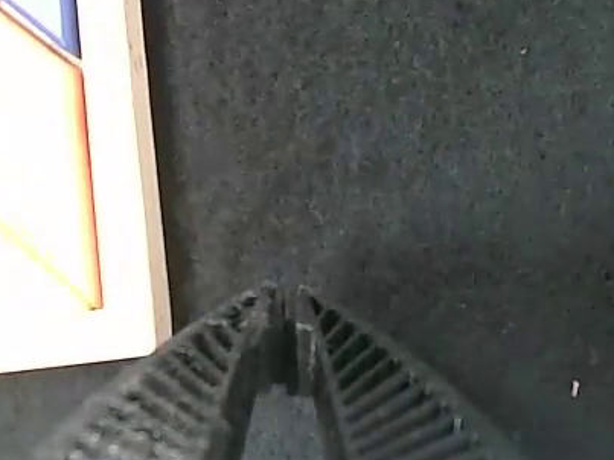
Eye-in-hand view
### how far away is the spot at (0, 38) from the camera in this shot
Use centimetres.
14.8cm

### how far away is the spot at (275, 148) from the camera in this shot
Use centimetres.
13.8cm

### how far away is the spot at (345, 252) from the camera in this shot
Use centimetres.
13.4cm

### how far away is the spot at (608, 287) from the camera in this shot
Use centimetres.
12.3cm

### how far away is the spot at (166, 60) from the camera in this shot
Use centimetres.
14.4cm

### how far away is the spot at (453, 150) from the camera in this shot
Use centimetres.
13.0cm

